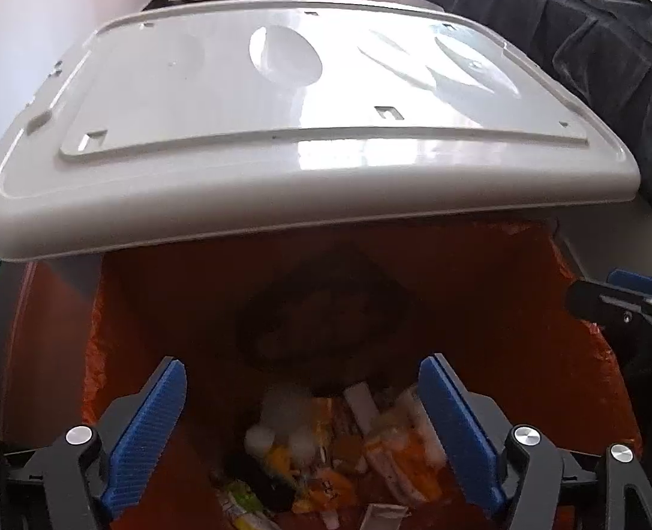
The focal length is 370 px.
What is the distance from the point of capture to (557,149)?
29.1 centimetres

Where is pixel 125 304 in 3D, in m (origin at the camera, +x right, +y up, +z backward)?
(-0.138, -0.027, -0.229)

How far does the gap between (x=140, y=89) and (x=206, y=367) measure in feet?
0.895

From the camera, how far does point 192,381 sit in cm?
33.8

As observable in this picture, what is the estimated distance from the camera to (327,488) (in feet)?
1.226

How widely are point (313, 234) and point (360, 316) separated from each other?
119 millimetres

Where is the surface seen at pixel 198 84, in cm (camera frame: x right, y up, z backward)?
(-10.8, 15.7, -28.0)

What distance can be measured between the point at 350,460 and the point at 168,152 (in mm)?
380

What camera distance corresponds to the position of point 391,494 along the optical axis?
0.369 m

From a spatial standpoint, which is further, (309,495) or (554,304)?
(309,495)

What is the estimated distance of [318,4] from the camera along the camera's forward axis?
1.508ft

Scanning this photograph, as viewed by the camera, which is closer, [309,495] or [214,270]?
[214,270]

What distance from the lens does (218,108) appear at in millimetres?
256

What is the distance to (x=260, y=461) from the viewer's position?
377 millimetres

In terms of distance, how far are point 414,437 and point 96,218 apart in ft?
1.267

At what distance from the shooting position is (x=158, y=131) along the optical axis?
0.762 ft

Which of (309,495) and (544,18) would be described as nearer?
(309,495)

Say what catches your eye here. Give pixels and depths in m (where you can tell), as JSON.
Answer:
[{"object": "pale blue cup", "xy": [280, 412], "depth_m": 0.414}, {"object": "orange bin liner", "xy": [481, 298], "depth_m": 0.347}, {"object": "dark cover", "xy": [601, 28]}, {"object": "grey bin lid", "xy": [302, 117], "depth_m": 0.256}]
